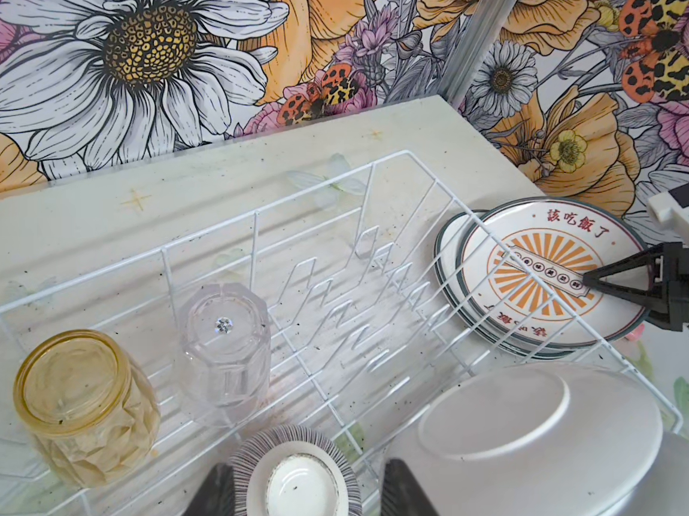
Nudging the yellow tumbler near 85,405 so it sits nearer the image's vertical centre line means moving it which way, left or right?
right

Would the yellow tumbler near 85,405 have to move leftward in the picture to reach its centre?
no

